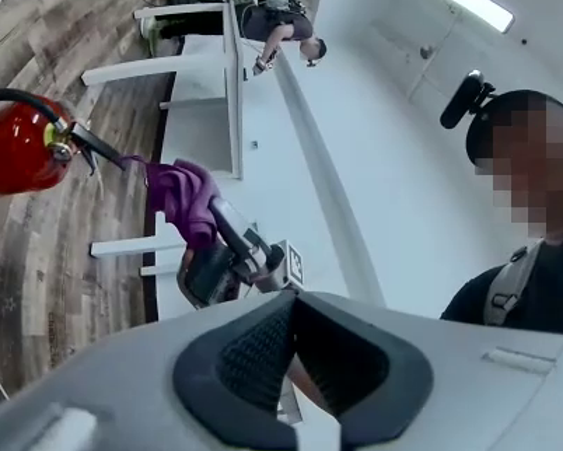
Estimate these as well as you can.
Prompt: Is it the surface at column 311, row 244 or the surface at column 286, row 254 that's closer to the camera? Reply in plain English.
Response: The closer one is the surface at column 286, row 254.

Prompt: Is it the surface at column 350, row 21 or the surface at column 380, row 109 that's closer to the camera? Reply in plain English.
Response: The closer one is the surface at column 380, row 109.

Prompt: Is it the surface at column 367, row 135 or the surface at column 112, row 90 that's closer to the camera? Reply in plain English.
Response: The closer one is the surface at column 112, row 90.

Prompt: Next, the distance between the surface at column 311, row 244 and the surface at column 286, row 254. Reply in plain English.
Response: Approximately 1.13 m.

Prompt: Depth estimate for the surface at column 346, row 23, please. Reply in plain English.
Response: I'd say 2.32 m.

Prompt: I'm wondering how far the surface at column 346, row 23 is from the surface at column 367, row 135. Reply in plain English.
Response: Estimated: 2.41 m.

